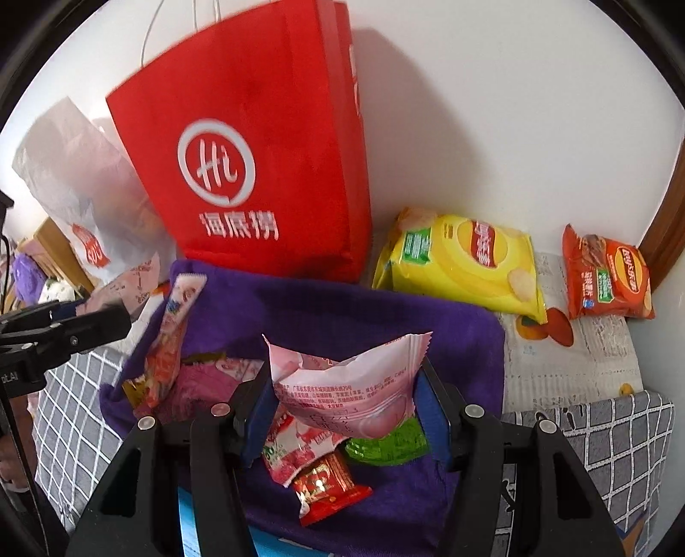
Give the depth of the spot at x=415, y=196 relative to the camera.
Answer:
0.287 meters
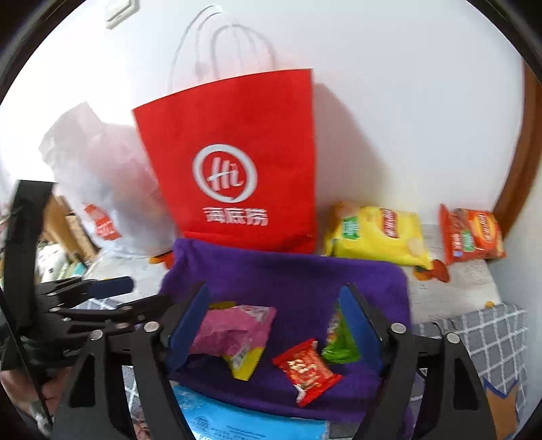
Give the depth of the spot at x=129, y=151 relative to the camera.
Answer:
0.274 meters
